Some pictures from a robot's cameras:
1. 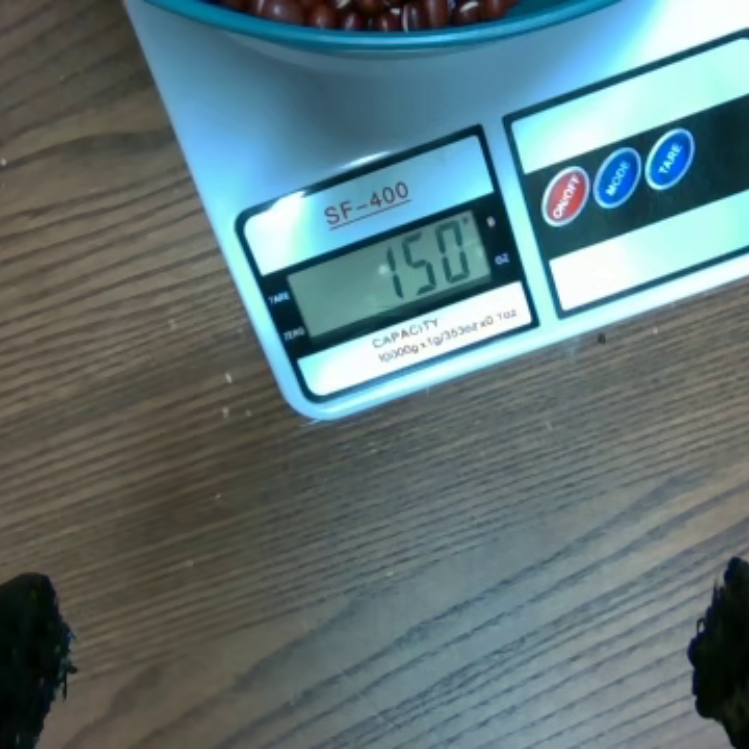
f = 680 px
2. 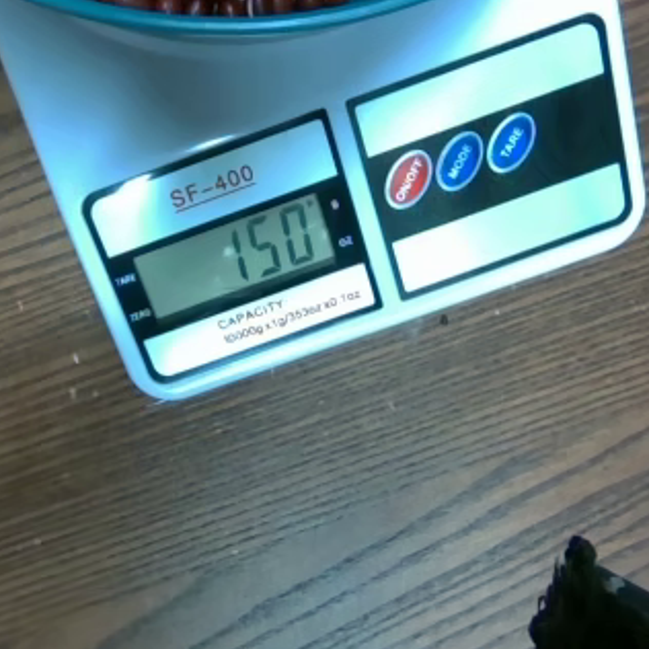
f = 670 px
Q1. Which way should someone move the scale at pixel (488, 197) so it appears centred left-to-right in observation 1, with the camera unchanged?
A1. left

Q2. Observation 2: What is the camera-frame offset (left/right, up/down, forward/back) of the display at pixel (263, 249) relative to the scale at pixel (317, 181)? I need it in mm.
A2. 14 left / 17 down / 5 forward

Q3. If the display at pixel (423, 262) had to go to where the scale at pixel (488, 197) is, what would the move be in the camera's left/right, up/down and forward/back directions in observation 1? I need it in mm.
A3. 17 right / 17 up / 4 back

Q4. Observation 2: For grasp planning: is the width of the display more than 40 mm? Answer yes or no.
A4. no

